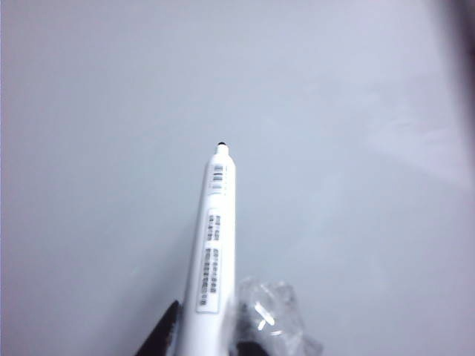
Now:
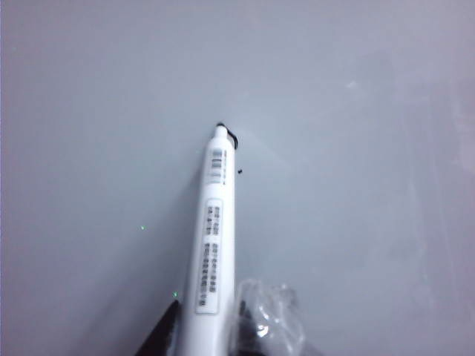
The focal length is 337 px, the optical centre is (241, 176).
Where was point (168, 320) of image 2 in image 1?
on the gripper
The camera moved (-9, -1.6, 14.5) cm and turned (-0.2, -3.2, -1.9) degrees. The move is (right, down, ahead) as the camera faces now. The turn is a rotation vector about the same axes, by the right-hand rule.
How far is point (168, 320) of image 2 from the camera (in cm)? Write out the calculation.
Match in image 1: it moves with the camera, so can't triangulate
Estimated depth: about 8.8 cm
